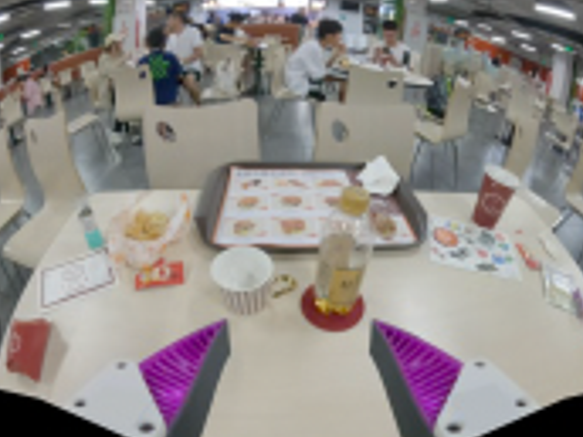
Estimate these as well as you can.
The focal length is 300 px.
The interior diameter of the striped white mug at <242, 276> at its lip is 7.4 cm.
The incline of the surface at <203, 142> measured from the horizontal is 74°.
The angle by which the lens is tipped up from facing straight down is 52°.
